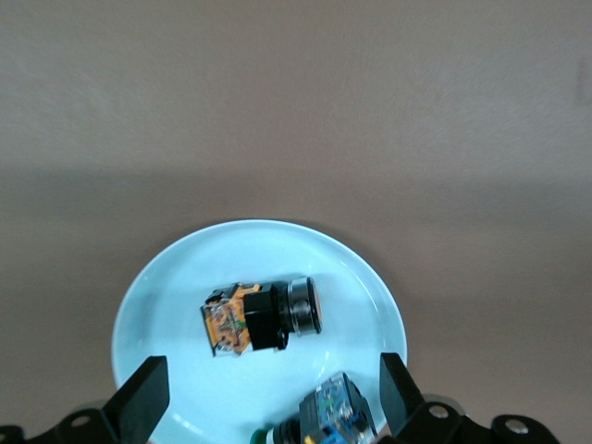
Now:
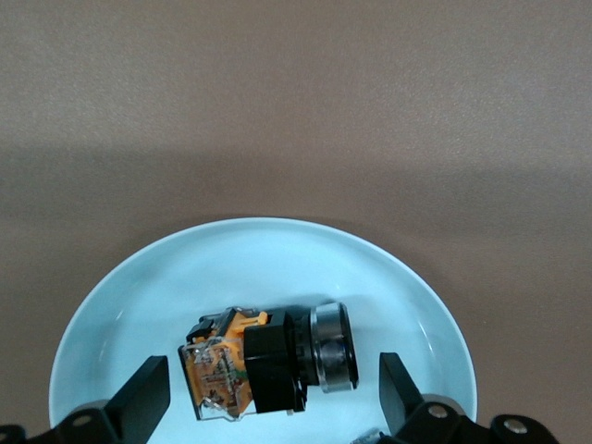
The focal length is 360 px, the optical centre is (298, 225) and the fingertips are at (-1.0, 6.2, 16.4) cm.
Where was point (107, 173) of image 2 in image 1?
[148, 191]
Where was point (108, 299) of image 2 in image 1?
[151, 278]
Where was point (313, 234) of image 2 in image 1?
[292, 231]
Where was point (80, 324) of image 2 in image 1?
[132, 296]
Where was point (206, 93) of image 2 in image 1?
[217, 134]
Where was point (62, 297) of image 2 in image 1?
[117, 278]
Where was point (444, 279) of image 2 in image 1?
[384, 261]
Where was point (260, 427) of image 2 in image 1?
[256, 361]
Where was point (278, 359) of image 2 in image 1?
[266, 313]
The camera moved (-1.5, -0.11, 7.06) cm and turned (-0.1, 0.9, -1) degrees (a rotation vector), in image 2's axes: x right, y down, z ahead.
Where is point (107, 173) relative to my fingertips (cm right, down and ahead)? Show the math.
In image 1: (148, 191)
Lens distortion: small
With the camera's turn undone = (148, 191) rotated by (0.1, -0.9, 1) degrees = (142, 187)
Disparity in x = 142 − 107 = 35 px
Pixels from centre = 142 − 298 = -156 px
Depth = (focal length × move right − pixels from centre × move ahead) ÷ disparity = (360 × (-1.5) − (-156) × 7.06) ÷ 35 = (-540 − (-1101.36)) ÷ 35 = 561.36 ÷ 35 = 16.0 cm
Right of the camera = (x − centre x) × depth ÷ focal length = (107 − 298) × 16.0 ÷ 360 = -8.5 cm
Down from the camera = (y − centre y) × depth ÷ focal length = (173 − 225) × 16.0 ÷ 360 = -2.3 cm
Offset = (right, down, depth) − fingertips = (-8.5, -2.3, 16.0) − (-1.0, 6.2, 16.4) = (-7.5, -8.5, -0.4) cm
Would the fingertips close on that exact spot? no
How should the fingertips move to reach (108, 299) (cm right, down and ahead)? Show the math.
In image 1: (151, 278)
Lens distortion: small
With the camera's turn undone = (151, 278) rotated by (0.1, -0.9, 1) degrees = (143, 275)
Disparity in x = 143 − 108 = 35 px
Pixels from centre = 143 − 298 = -155 px
Depth = (focal length × move right − pixels from centre × move ahead) ÷ disparity = (360 × (-1.5) − (-155) × 7.06) ÷ 35 = (-540 − (-1094.3)) ÷ 35 = 554.3 ÷ 35 = 15.8 cm
Right of the camera = (x − centre x) × depth ÷ focal length = (108 − 298) × 15.8 ÷ 360 = -8.3 cm
Down from the camera = (y − centre y) × depth ÷ focal length = (299 − 225) × 15.8 ÷ 360 = 3.2 cm
Offset = (right, down, depth) − fingertips = (-8.3, 3.2, 15.8) − (-1.0, 6.2, 16.4) = (-7.3, -3.0, -0.6) cm
Would the fingertips close on that exact spot? no
